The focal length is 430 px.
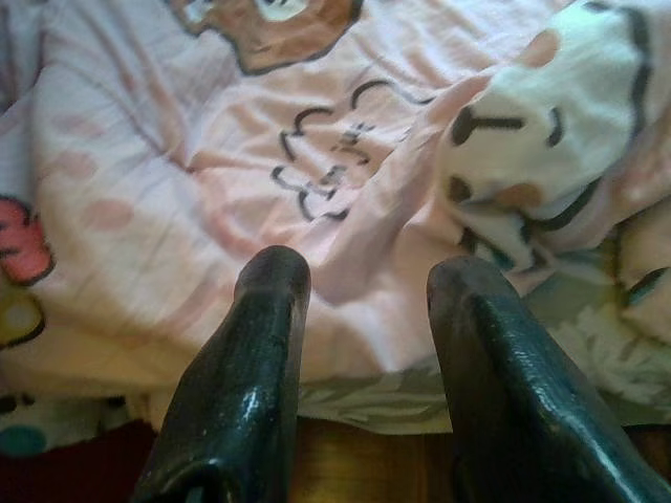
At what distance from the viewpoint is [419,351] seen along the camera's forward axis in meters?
0.224

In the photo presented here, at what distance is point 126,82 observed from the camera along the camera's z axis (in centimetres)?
26.4

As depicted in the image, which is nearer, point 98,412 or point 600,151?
point 600,151

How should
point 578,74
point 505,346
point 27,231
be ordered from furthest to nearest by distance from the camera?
point 27,231 > point 578,74 > point 505,346

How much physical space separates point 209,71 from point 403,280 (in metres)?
0.209

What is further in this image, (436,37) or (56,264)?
(436,37)

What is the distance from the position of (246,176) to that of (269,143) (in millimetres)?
36

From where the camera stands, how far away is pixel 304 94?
310 millimetres

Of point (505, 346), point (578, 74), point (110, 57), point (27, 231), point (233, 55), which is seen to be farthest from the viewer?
point (233, 55)

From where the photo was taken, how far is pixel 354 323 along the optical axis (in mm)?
214

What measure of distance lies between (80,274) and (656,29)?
293mm

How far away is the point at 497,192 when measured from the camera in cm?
19.9

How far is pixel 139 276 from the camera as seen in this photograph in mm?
196

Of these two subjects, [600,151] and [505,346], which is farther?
[600,151]

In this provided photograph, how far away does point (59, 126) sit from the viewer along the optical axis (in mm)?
221

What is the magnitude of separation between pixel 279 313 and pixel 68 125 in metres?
0.218

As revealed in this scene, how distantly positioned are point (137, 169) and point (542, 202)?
211 millimetres

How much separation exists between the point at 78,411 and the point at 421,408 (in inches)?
9.91

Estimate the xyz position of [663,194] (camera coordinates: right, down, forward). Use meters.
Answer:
(0.164, -0.030, 0.207)

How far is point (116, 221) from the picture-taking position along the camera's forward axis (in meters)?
0.203

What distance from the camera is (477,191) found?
20.1cm

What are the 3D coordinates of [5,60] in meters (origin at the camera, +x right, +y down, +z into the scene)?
(-0.217, -0.127, 0.274)

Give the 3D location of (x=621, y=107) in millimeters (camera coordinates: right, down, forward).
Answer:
(133, -68, 192)
